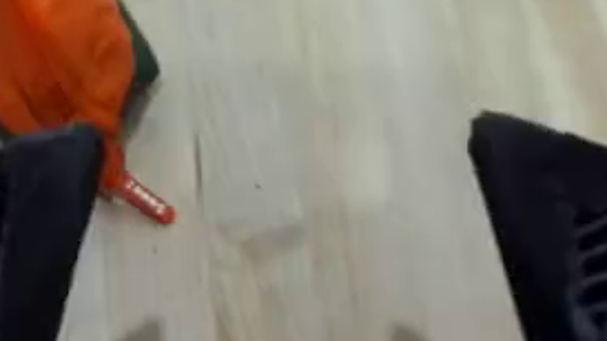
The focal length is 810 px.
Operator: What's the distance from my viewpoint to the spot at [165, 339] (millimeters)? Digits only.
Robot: 350
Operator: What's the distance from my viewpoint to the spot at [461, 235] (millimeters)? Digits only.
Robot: 387
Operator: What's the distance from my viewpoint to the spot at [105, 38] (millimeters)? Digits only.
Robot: 336
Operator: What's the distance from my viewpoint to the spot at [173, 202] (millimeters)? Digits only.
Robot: 371
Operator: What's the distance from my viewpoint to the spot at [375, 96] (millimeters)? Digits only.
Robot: 407
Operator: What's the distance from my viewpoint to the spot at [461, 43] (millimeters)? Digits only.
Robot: 426
